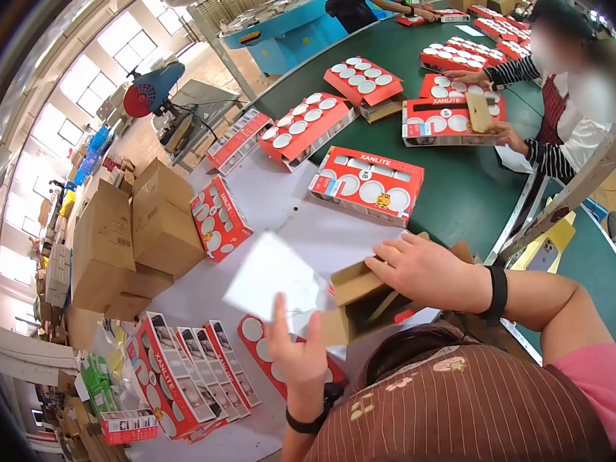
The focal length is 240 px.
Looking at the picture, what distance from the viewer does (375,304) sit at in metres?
0.590

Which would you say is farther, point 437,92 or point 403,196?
point 437,92

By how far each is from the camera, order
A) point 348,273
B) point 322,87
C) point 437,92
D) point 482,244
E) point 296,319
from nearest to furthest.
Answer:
point 296,319
point 348,273
point 482,244
point 437,92
point 322,87

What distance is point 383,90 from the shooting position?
2.564 ft

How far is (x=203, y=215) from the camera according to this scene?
0.861 m

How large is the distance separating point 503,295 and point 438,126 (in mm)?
643

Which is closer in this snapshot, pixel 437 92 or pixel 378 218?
pixel 378 218

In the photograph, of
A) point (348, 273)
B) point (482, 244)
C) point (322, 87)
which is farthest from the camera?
point (322, 87)

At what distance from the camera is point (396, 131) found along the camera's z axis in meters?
0.801

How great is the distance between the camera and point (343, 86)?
0.873m

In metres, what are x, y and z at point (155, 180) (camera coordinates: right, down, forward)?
(-0.597, -0.200, 0.773)

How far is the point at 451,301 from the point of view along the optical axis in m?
0.238

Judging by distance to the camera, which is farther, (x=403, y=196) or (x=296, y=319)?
(x=403, y=196)

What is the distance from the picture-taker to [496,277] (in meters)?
0.212

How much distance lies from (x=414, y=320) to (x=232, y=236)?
2.054 feet

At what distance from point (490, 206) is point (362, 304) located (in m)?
0.501

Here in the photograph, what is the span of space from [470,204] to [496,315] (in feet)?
1.685

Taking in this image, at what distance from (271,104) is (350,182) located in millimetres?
734

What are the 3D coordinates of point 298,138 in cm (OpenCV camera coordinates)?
(-3.5, -32.7, 79.0)

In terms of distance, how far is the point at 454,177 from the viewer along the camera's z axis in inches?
25.77

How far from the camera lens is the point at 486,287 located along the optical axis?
21.4cm

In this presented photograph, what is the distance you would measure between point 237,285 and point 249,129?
848 millimetres

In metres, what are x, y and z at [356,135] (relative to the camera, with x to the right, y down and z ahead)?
(0.186, -0.375, 0.860)
